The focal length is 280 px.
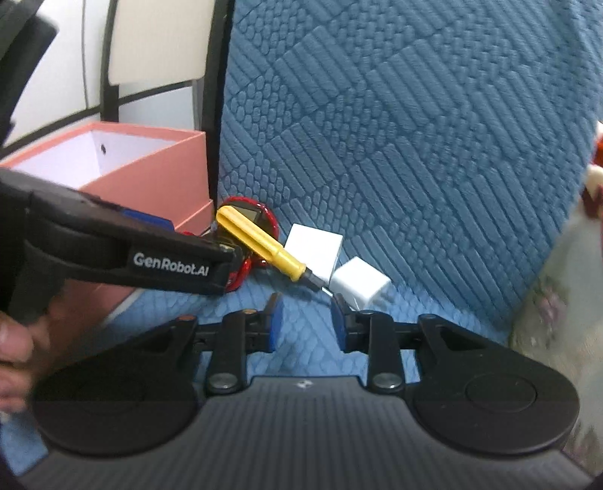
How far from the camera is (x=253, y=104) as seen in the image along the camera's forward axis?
0.224 meters

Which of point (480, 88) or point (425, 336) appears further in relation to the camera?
point (480, 88)

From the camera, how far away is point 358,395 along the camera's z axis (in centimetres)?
5.5

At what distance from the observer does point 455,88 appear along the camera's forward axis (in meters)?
0.160

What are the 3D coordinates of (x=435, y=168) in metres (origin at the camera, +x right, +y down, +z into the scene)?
(0.098, -0.058, 0.188)

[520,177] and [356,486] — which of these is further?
[520,177]

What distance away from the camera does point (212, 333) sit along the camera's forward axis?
0.088 m

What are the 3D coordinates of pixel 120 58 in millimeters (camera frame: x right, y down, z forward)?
(-298, -304, 308)

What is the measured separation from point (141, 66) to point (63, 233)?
1.167ft

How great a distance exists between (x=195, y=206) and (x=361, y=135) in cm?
18.4

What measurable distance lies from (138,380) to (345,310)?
0.266 feet

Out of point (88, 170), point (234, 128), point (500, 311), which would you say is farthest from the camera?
point (88, 170)

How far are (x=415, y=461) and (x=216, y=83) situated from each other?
0.293 metres

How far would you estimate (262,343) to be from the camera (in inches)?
3.76

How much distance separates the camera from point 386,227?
8.59 inches

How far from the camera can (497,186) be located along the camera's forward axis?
17.0 centimetres

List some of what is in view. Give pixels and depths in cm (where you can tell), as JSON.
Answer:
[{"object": "screwdriver", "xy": [259, 244]}, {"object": "box", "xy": [150, 177], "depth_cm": 21.2}, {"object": "charger", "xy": [360, 280], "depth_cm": 23.2}, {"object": "seat", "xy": [301, 361]}, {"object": "toy", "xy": [269, 218]}]

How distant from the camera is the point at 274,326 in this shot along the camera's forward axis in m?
0.106
